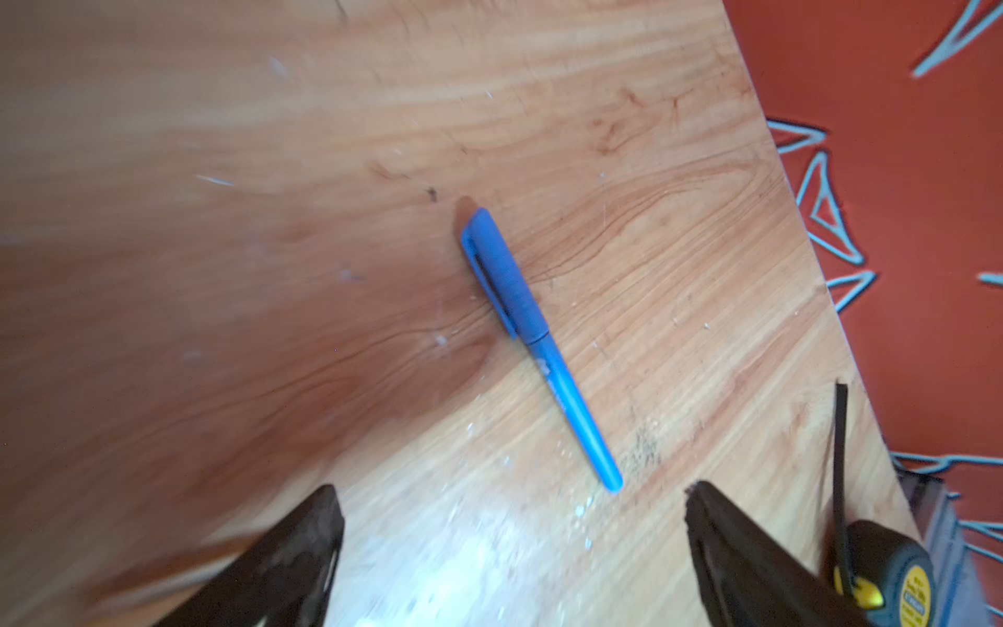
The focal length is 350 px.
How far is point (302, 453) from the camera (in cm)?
12.1
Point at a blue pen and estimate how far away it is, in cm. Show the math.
Position in the image: (486, 249)
Edges: (470, 219), (611, 491)
Apparent size = √((611 − 470)² + (491 − 219)²) = 306 px
Actual size ≈ 13.5 cm
Distance from the camera = focal length × actual size ÷ apparent size = 350 × 13.5 ÷ 306 = 15.4 cm
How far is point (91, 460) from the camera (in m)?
0.099
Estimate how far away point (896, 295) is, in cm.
33.2
